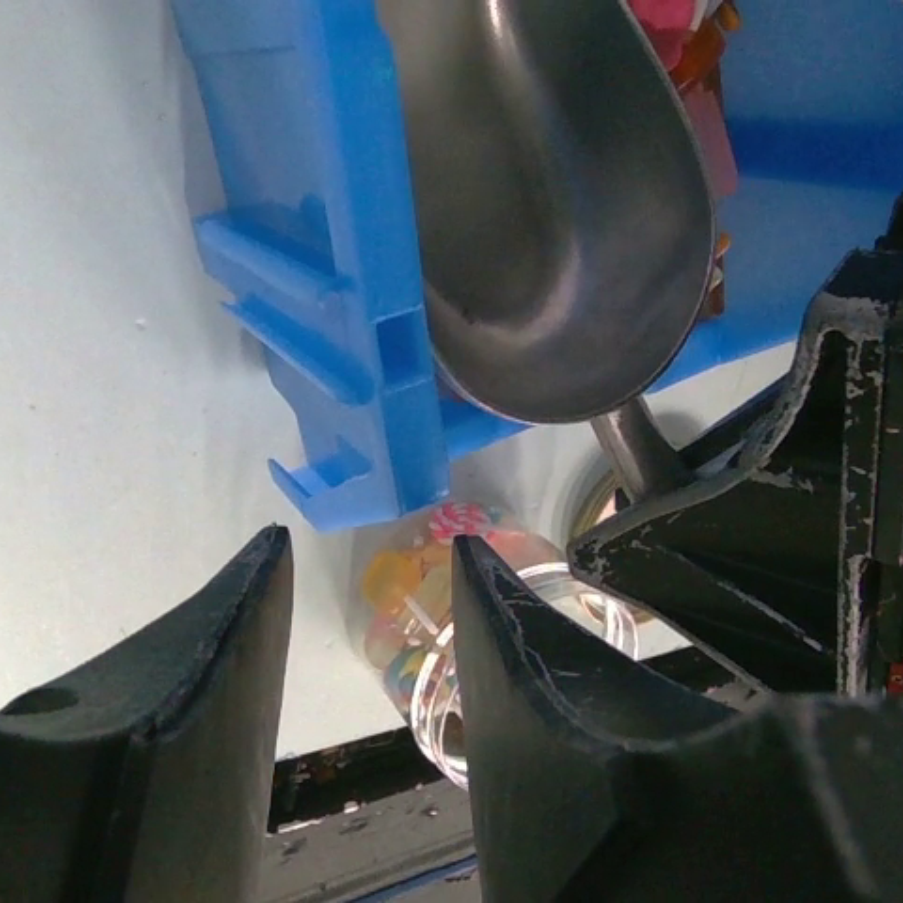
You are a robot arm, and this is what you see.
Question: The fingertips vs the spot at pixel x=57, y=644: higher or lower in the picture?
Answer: higher

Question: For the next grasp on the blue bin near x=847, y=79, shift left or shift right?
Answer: right

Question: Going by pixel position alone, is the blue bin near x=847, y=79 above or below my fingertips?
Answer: above

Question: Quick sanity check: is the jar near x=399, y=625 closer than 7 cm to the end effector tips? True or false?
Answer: false

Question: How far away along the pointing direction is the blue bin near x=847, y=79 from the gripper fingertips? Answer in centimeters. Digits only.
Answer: 10.5

